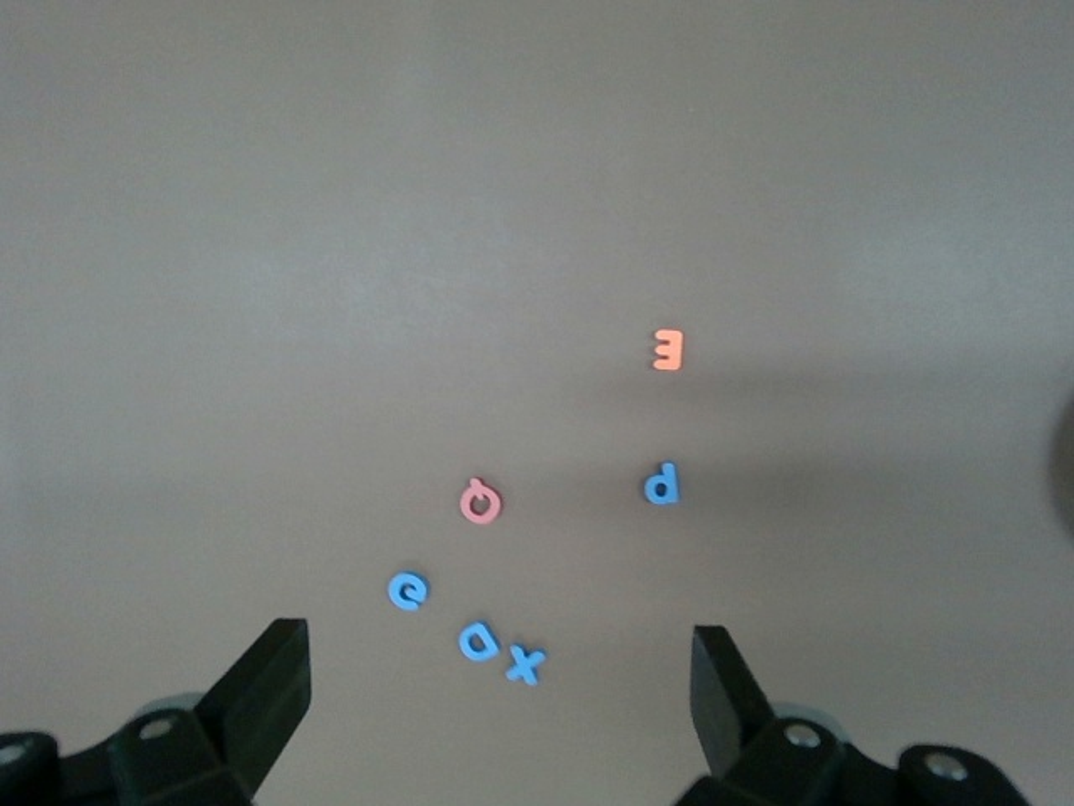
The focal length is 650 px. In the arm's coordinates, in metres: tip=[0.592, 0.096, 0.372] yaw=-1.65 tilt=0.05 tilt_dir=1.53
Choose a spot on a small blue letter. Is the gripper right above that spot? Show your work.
Small blue letter: at (482, 654)
Going straight down, the gripper lands at: (555, 443)
Error right in the image ≈ -0.065 m
Error up in the image ≈ -0.183 m
Image right, in the arm's axes = (cos(yaw), sin(yaw)) = (cos(-1.65), sin(-1.65)) = (-0.079, -0.997)
Image up, in the arm's axes = (-sin(yaw), cos(yaw)) = (0.997, -0.079)
Move = error right × image right + error up × image up = -0.065 × (-0.079, -0.997) + (-0.183) × (0.997, -0.079) = (-0.177, 0.079) m
Goal = tip + move = (0.592, 0.096) + (-0.177, 0.079) = (0.415, 0.175) m
Length of the move = √((-0.177)² + 0.079²) = 0.194 m
Lined up (within 0.02 m)? 0.194 ≥ 0.02, so no
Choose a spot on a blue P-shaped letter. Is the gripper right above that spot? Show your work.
Blue P-shaped letter: at (662, 487)
Going straight down, the gripper lands at: (555, 443)
Error right in the image ≈ 0.088 m
Error up in the image ≈ -0.038 m
Image right, in the arm's axes = (cos(yaw), sin(yaw)) = (cos(-1.65), sin(-1.65)) = (-0.079, -0.997)
Image up, in the arm's axes = (-sin(yaw), cos(yaw)) = (0.997, -0.079)
Move = error right × image right + error up × image up = 0.088 × (-0.079, -0.997) + (-0.038) × (0.997, -0.079) = (-0.045, -0.085) m
Goal = tip + move = (0.592, 0.096) + (-0.045, -0.085) = (0.547, 0.011) m
Length of the move = √((-0.045)² + (-0.085)²) = 0.096 m
Lined up (within 0.02 m)? 0.096 ≥ 0.02, so no
